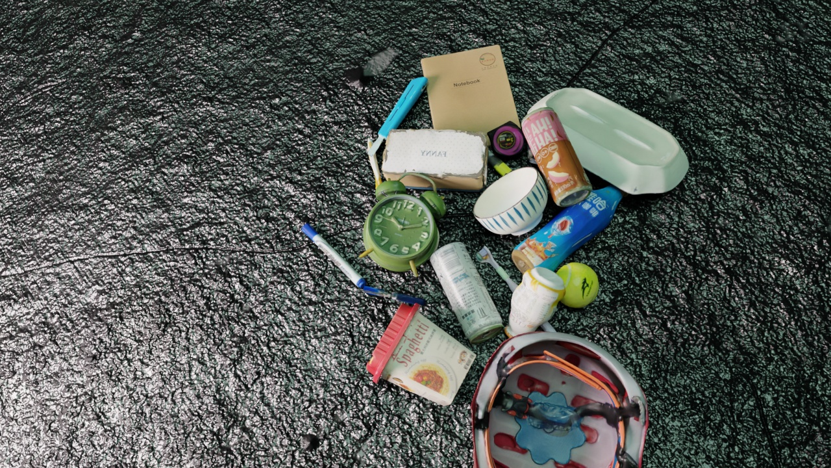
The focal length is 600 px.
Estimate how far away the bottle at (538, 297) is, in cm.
84.5
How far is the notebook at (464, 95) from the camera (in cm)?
105.3
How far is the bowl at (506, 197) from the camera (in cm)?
91.6
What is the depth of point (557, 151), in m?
0.864
